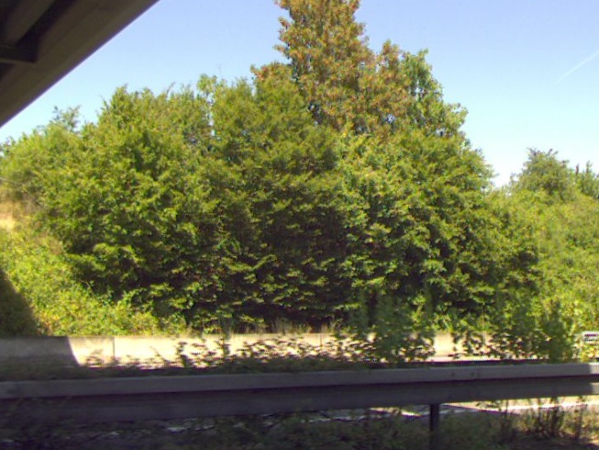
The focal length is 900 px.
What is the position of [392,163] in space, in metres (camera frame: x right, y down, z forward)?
(3.57, -2.25, 35.27)

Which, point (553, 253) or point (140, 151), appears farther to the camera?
point (553, 253)

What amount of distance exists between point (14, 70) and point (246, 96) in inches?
653

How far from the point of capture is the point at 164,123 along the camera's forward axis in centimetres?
3403

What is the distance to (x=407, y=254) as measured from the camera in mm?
36333

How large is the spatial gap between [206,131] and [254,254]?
16.7ft

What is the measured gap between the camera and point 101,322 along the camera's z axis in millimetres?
27907

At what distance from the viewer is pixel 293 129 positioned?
3419 centimetres

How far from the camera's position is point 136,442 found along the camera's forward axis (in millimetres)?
6635

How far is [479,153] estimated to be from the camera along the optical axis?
3826cm

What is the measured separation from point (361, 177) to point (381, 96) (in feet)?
22.6

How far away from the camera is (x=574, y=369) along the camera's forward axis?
28.6 feet

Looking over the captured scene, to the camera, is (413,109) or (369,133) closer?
(369,133)

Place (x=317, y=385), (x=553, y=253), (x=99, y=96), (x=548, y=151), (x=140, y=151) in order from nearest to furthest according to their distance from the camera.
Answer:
(x=317, y=385) → (x=140, y=151) → (x=99, y=96) → (x=553, y=253) → (x=548, y=151)

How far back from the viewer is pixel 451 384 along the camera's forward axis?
25.9ft

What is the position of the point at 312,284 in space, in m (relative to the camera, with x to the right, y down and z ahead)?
(0.48, 2.20, 34.86)

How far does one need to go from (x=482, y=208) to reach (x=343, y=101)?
7.16 m

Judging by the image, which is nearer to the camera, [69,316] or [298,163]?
[69,316]

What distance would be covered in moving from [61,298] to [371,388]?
905 inches

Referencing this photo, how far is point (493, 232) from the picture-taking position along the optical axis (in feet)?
123

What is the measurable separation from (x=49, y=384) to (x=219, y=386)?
1.34 m

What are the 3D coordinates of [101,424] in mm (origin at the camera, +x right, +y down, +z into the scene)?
(-1467, 1412, 6568)

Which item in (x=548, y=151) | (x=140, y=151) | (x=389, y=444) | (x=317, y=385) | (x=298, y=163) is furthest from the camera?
(x=548, y=151)
